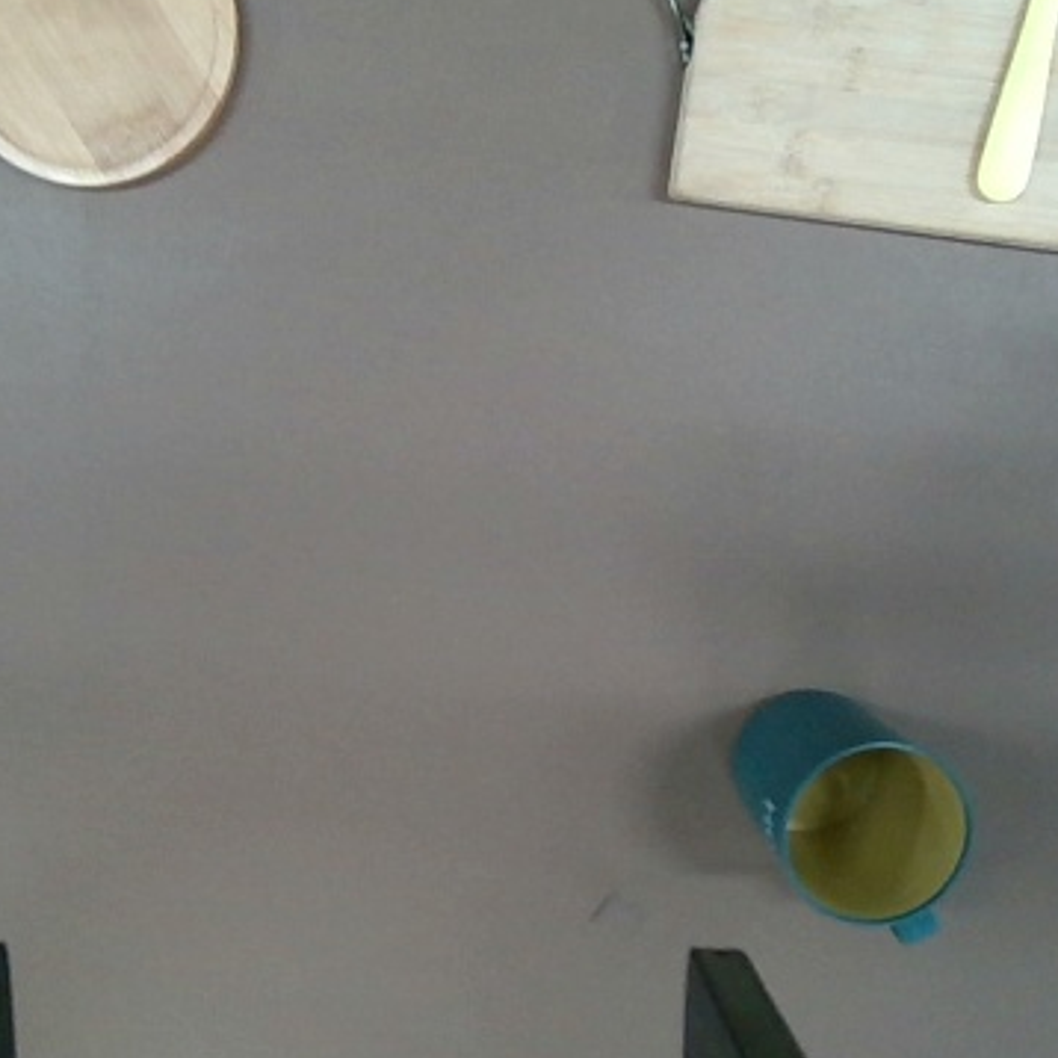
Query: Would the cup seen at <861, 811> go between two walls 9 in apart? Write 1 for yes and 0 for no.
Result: 1
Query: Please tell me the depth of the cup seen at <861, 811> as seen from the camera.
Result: 21.8 in
